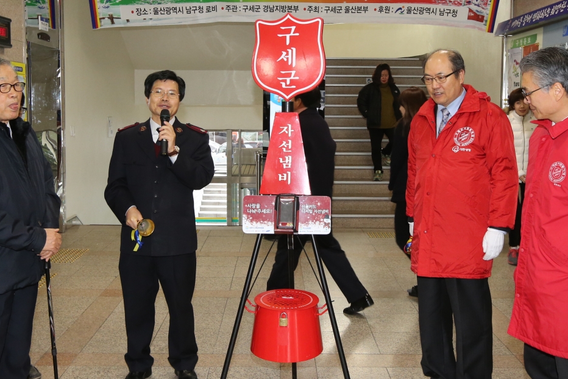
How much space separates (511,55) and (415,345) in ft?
13.0

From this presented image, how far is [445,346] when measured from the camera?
299 centimetres

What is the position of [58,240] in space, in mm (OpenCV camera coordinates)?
(-983, 220, 2594)

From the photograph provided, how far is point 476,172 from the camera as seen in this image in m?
2.73

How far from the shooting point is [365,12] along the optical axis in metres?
6.56

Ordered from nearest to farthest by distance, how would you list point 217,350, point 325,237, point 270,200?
point 270,200, point 217,350, point 325,237

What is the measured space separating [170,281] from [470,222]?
1.49m

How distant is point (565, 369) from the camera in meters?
2.19

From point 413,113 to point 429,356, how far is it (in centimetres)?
196

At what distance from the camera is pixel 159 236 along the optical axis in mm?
2913

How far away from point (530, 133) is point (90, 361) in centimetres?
428

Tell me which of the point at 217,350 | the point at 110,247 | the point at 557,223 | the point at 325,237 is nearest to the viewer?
the point at 557,223

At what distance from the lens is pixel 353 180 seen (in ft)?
25.9

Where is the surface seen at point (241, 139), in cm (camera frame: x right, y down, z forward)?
(-57, -66, 780)

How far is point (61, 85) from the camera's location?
6.84 meters

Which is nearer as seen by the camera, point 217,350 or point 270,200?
point 270,200

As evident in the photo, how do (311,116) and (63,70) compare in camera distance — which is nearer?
(311,116)

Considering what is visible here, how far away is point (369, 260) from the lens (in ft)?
19.0

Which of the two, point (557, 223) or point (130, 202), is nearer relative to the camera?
point (557, 223)

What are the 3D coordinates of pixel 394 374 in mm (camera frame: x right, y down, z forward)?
(607, 1017, 3324)

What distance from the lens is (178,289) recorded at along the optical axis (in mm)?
3005

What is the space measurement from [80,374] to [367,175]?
17.4 feet

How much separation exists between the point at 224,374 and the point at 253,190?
17.2ft
